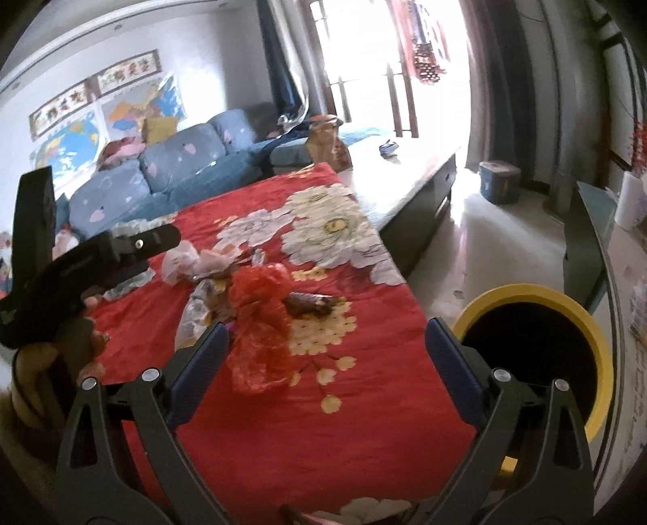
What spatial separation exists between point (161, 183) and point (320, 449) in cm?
268.2

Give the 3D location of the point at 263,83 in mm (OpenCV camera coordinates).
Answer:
(-805, -2339, 2687)

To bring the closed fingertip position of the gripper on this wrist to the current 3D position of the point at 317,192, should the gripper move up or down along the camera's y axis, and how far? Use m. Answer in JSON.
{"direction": "up", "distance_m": 0.181}

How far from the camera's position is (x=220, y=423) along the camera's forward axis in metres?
0.172

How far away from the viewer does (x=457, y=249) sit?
1151 millimetres

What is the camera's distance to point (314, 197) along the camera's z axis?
52.5 centimetres

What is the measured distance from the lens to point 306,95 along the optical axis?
2.312m

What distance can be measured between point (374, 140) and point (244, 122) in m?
1.868

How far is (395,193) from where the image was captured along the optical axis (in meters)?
0.829

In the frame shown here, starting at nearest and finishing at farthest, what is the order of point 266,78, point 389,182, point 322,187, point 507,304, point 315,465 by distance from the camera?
1. point 315,465
2. point 507,304
3. point 322,187
4. point 389,182
5. point 266,78

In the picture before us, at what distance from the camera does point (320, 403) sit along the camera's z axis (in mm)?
180

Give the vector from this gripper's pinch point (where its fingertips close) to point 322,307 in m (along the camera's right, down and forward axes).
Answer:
(-0.002, 0.017, 0.131)

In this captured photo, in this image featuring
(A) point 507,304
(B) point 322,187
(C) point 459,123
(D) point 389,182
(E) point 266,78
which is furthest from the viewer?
(E) point 266,78

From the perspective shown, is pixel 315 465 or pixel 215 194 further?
pixel 215 194

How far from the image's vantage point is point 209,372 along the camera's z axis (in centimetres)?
8.0

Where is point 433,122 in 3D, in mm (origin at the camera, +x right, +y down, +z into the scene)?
(1172, -1438, 2183)

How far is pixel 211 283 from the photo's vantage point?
27.8cm

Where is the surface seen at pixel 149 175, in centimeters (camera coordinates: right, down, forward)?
(-176.2, -83.0, 197.7)

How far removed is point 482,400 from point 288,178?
0.686 m

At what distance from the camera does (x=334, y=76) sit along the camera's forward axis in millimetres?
2249

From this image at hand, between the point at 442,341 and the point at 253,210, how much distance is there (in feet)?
1.723

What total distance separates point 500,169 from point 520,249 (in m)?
0.632

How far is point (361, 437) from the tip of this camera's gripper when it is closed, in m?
0.102

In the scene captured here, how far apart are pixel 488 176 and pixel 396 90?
128.4 centimetres

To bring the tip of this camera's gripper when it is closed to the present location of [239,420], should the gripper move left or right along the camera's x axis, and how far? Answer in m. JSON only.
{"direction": "left", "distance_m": 0.074}

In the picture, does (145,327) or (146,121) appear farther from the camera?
(146,121)
